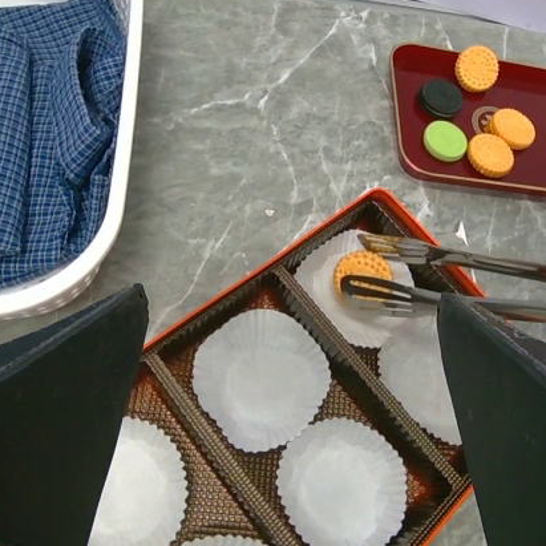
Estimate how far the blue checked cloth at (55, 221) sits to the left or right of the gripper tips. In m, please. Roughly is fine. left: 0.18 metres
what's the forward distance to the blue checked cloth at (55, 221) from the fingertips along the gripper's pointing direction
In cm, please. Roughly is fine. 16 centimetres
